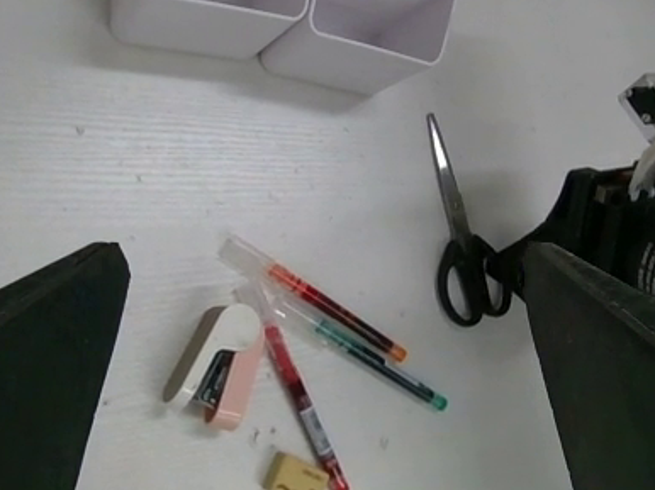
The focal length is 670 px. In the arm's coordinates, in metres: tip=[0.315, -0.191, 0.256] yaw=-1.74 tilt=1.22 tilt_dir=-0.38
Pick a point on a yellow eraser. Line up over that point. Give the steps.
Yellow eraser: pixel (297, 480)
Where the gripper would land: (106, 320)
Error right in the picture ≈ 0.112 m
Error up in the picture ≈ -0.088 m
Picture right, in the arm's axes = (cos(yaw), sin(yaw)) = (cos(-1.74), sin(-1.74)) = (-0.168, -0.986)
Picture up, in the arm's axes = (-sin(yaw), cos(yaw)) = (0.986, -0.168)
Move = error right × picture right + error up × picture up = 0.112 × (-0.168, -0.986) + (-0.088) × (0.986, -0.168) = (-0.106, -0.096) m
Goal = tip + move = (0.315, -0.191) + (-0.106, -0.096) = (0.209, -0.287) m
Distance to move = √((-0.106)² + (-0.096)²) = 0.143 m
Lined up before moving (within 0.02 m)? 0.143 ≥ 0.02, so no
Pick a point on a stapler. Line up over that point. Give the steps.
Stapler: pixel (229, 380)
Where the gripper would land: (106, 320)
Error right in the picture ≈ 0.063 m
Error up in the picture ≈ -0.032 m
Picture right, in the arm's axes = (cos(yaw), sin(yaw)) = (cos(-1.74), sin(-1.74)) = (-0.168, -0.986)
Picture up, in the arm's axes = (-sin(yaw), cos(yaw)) = (0.986, -0.168)
Move = error right × picture right + error up × picture up = 0.063 × (-0.168, -0.986) + (-0.032) × (0.986, -0.168) = (-0.042, -0.057) m
Goal = tip + move = (0.315, -0.191) + (-0.042, -0.057) = (0.273, -0.248) m
Distance to move = √((-0.042)² + (-0.057)²) = 0.071 m
Lined up before moving (within 0.02 m)? 0.071 ≥ 0.02, so no
